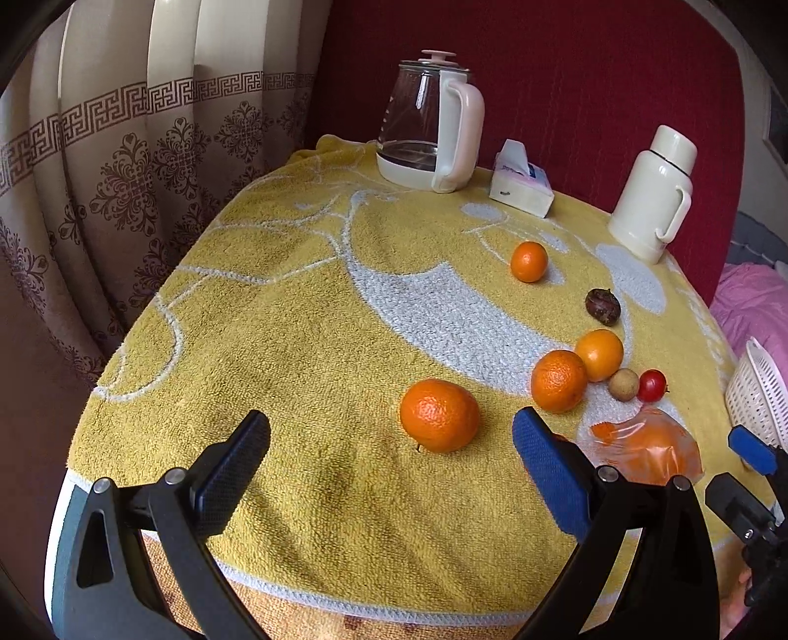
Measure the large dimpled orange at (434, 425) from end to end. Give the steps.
Real span ≈ 3.4 cm
Endpoints: (424, 449), (454, 383)
Apparent span = √((454 - 424)² + (449 - 383)²) = 72 px
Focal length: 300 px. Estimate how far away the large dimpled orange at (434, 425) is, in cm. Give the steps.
Depth = focal length · real span / apparent span = 300 · 3.4 / 72 = 14.2 cm
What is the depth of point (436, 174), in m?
0.360
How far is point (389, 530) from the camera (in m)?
0.116
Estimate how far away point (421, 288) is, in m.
0.241
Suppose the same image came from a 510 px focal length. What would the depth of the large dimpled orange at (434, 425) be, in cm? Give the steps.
Depth = focal length · real span / apparent span = 510 · 3.4 / 72 = 24.1 cm
